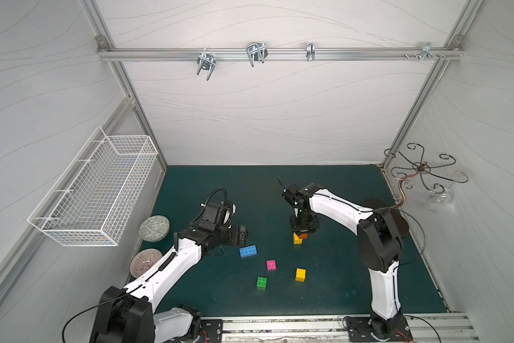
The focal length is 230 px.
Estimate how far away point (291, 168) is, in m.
1.241
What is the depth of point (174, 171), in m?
1.226
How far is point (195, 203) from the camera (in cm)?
63.5
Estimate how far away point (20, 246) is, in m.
0.517
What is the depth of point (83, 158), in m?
0.705
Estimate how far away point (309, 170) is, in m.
1.236
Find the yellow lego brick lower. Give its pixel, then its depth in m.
(300, 274), 0.835 m
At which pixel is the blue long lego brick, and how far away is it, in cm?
(245, 252), 91.6 cm
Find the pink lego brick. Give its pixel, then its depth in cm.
(271, 264), 88.1 cm
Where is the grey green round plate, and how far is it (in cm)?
(153, 228), 97.7 cm
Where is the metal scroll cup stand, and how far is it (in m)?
(407, 173), 0.816 m
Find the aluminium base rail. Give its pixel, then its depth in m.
(433, 330), 0.681 m
